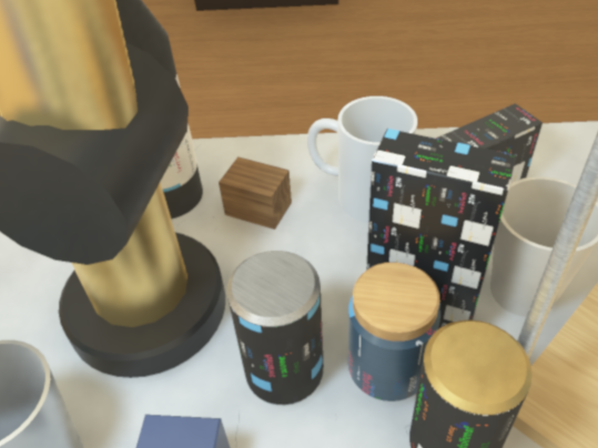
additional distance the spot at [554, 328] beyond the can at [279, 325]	122 mm
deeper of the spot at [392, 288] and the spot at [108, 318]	the spot at [108, 318]
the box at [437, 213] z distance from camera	429 mm
